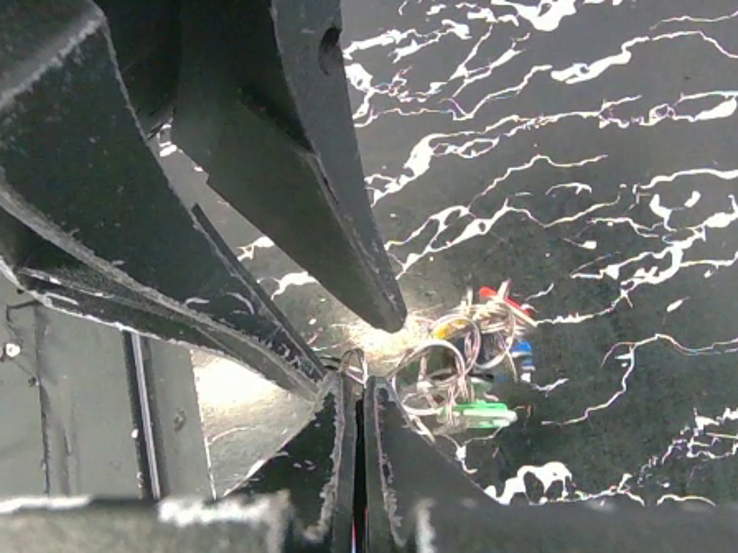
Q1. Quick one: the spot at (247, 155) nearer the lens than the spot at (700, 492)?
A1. Yes

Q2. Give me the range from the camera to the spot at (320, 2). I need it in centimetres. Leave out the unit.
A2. 11.0

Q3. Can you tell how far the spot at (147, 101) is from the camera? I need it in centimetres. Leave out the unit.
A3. 13.8

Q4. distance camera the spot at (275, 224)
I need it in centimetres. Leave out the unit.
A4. 16.4

